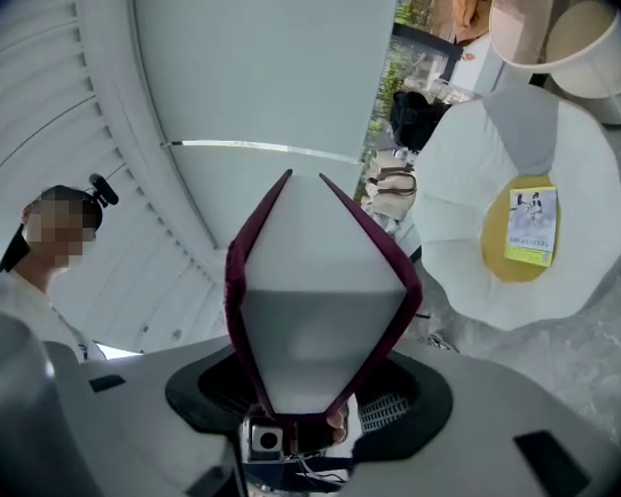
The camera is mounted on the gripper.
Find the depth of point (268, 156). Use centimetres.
~119.7 cm
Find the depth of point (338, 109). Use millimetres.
~844 mm
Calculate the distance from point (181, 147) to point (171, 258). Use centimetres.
~151.7 cm
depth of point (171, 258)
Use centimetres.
~201.5 cm
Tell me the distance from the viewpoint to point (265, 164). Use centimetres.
~125.9 cm
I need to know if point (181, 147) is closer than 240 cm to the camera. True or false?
true
